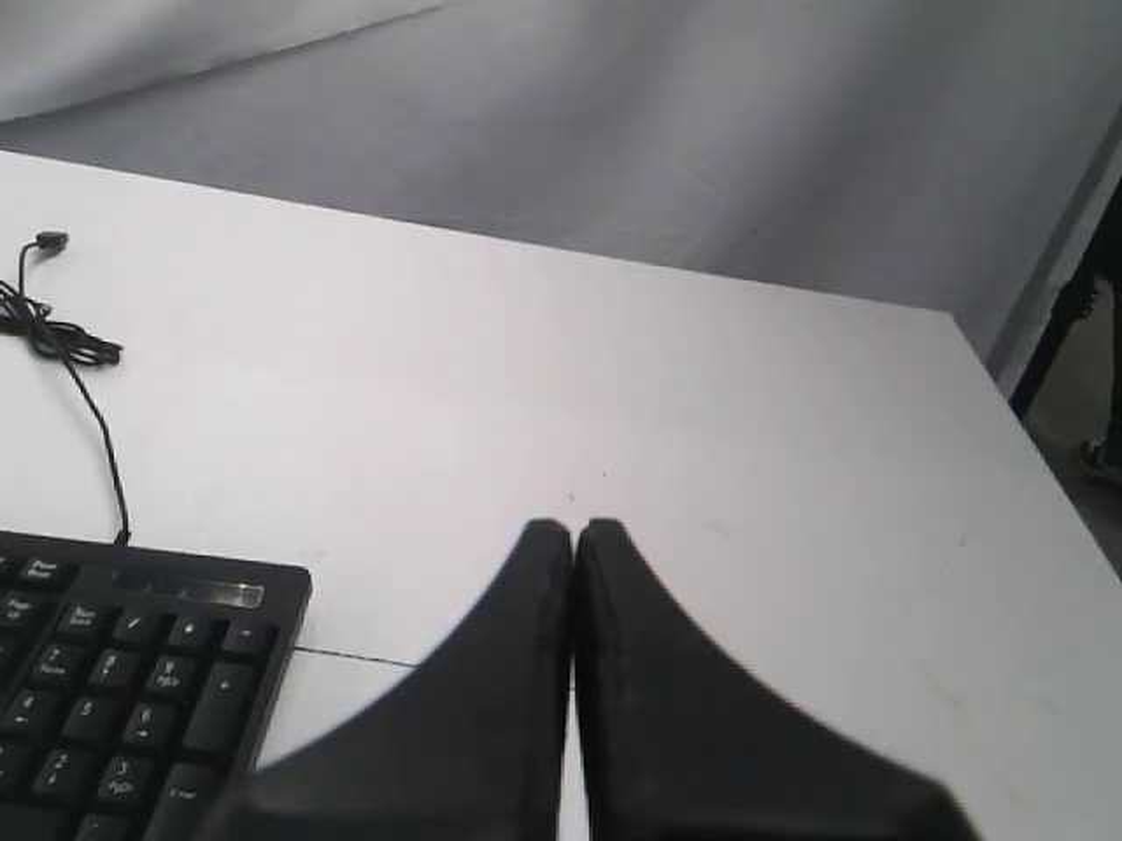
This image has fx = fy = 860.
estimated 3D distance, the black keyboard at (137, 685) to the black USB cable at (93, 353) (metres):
0.24
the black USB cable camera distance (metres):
0.47
